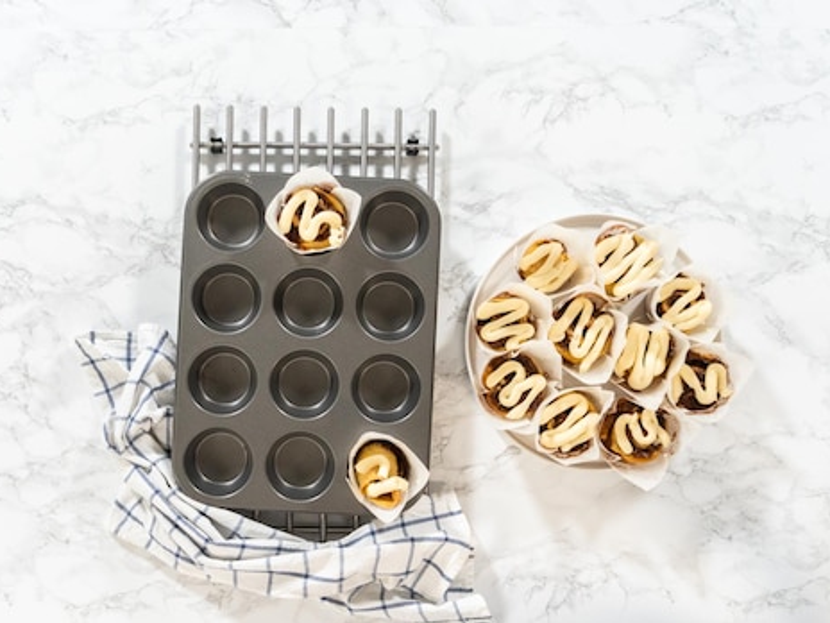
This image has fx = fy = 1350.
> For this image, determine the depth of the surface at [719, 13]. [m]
around 1.483 m
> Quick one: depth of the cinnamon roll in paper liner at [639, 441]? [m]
around 1.373 m
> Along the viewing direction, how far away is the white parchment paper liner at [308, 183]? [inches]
around 52.8 in
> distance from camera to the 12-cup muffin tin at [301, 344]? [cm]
around 136.3 cm
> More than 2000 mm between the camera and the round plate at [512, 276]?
no
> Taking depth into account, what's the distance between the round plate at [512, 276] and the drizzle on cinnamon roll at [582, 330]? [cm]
around 10.9 cm
